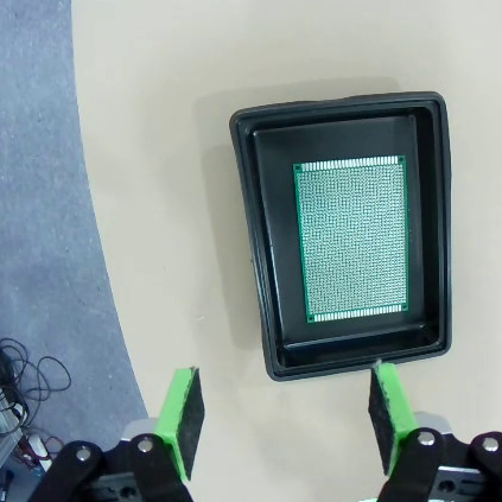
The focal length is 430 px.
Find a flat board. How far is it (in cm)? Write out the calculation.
Pixel: (354, 240)
Endpoints: (349, 159), (362, 316)
Size in pixels = √((362 - 349)² + (316 - 159)²) = 158 px
Actual size ≈ 11.7 cm
Distance = focal length · actual size / size in pixels = 430 · 11.7 / 158 = 31.8 cm
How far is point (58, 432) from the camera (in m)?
1.376
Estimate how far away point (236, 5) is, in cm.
25.4
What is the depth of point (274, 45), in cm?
26.4
